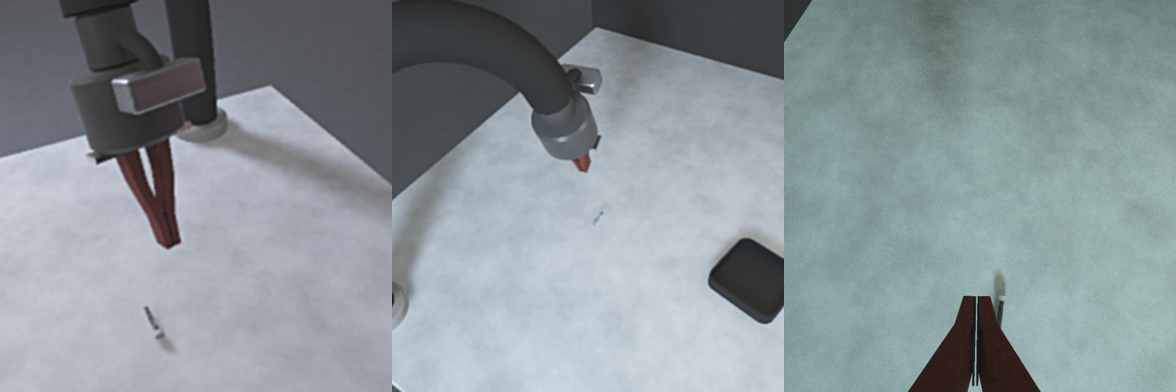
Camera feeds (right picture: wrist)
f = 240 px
forward reach from the jaw tips to the bolt at (1001, 307) = 9.8 centimeters.
left or right from the gripper to the bolt at (1001, 307) = Right.
